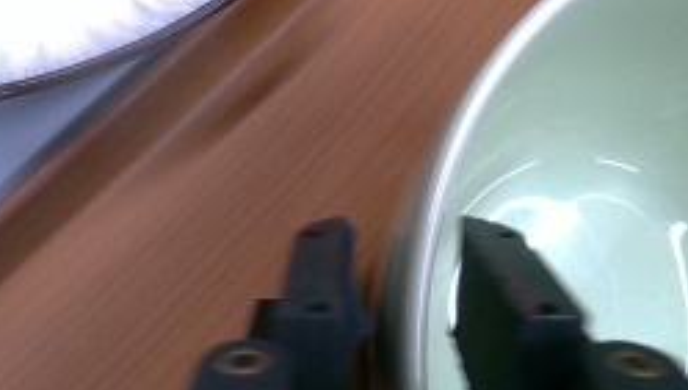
**Question:** Work out how far the point at <609, 294> is from the camera's viewpoint. In cm, please.
**Answer:** 16.2cm.

**Question:** What's the z-distance of the point at <617, 247> from the camera? In cm, please.
**Answer:** 16.5cm.

**Question:** the point at <584, 250> further from lens than the point at <327, 363>
**Answer:** Yes.

